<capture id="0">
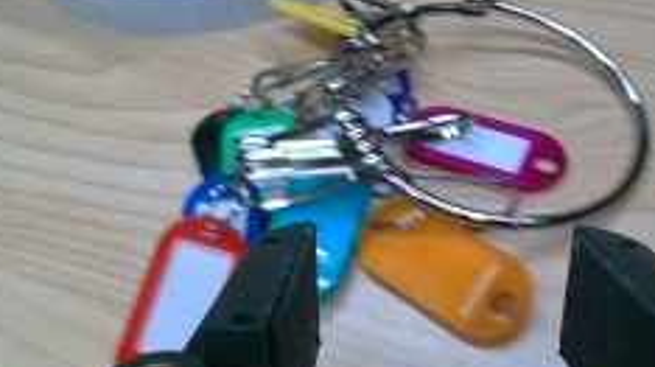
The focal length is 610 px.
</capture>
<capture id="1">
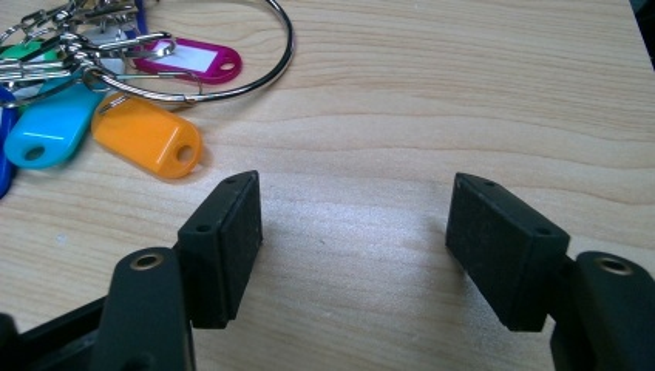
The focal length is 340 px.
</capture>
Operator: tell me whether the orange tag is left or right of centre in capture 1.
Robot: Left
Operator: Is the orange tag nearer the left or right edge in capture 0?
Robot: Right
